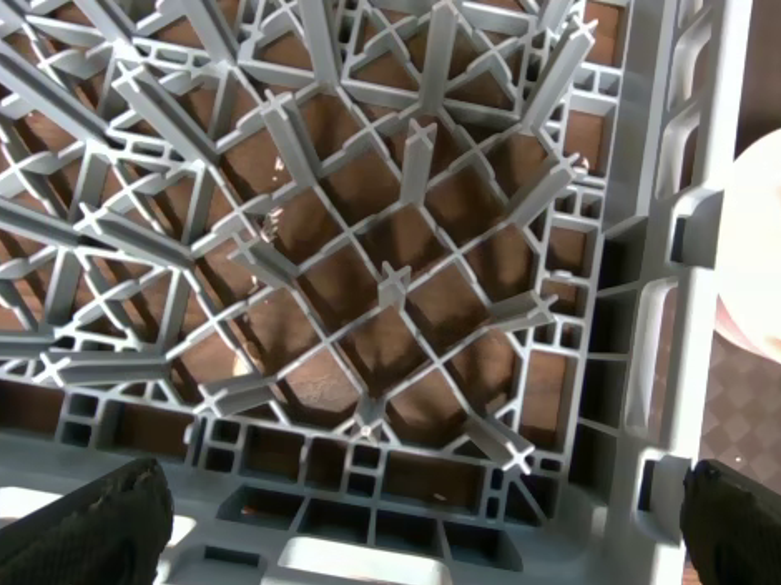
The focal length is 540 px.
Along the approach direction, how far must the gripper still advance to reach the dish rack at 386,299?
about 15.8 cm
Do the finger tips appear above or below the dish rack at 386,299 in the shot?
below
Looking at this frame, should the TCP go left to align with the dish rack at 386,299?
yes
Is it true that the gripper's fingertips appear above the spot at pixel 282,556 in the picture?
yes
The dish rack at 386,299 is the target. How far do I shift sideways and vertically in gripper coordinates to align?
left 1.6 cm, down 4.0 cm
